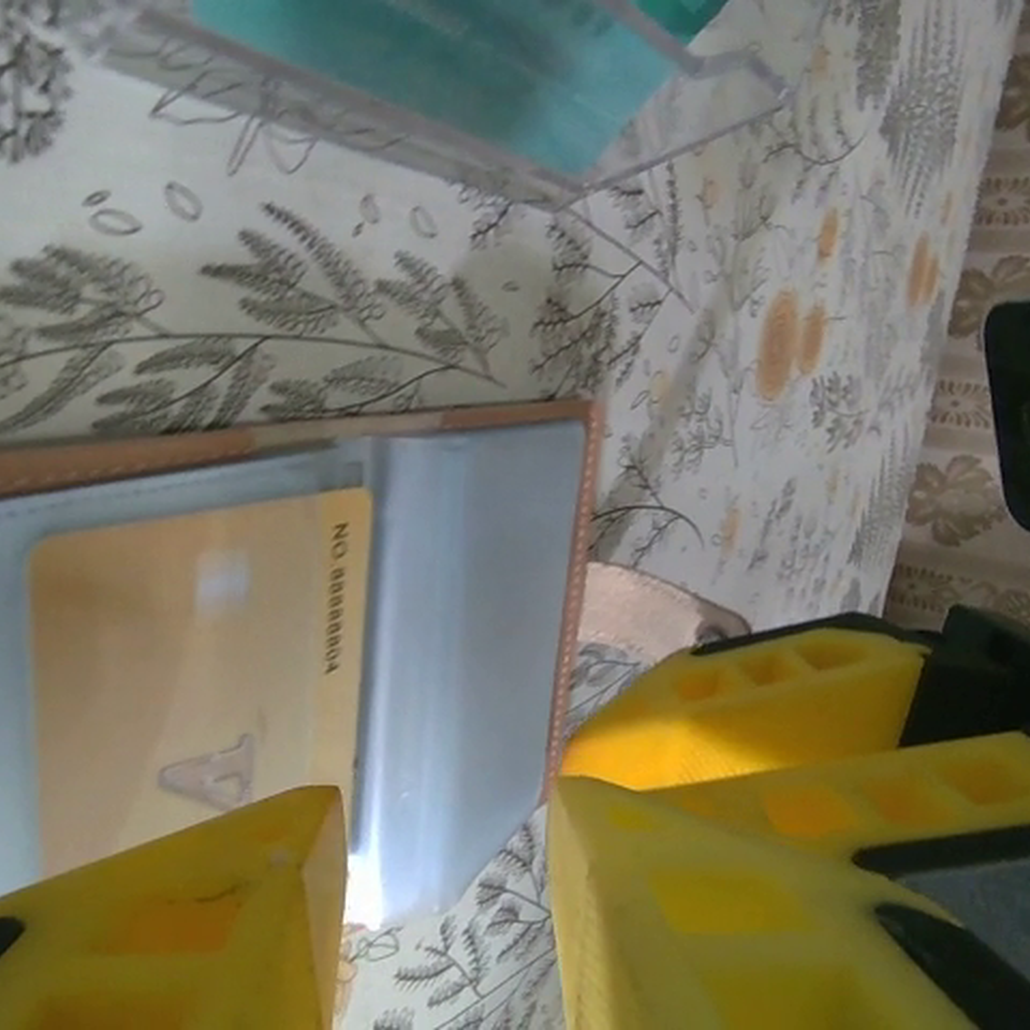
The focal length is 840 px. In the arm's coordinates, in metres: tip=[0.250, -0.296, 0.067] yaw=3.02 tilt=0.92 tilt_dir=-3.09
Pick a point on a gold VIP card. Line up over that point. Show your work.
Gold VIP card: at (198, 638)
Spot straight below the gripper: (223, 711)
Offset right in the picture: about -0.004 m
Offset up in the picture: about 0.013 m
Picture right, in the arm's axes = (cos(yaw), sin(yaw)) = (cos(3.02), sin(3.02)) = (-0.993, 0.121)
Picture up, in the arm's axes = (-sin(yaw), cos(yaw)) = (-0.121, -0.993)
Move = offset right * picture right + offset up * picture up = -0.004 * (-0.993, 0.121) + 0.013 * (-0.121, -0.993) = (0.002, -0.013) m
Target = tip + move = (0.250, -0.296) + (0.002, -0.013) = (0.252, -0.309) m
Length of the move = sqrt(0.002^2 + (-0.013)^2) = 0.013 m
Lined up before moving (within 0.02 m)? 0.013 < 0.02, so yes
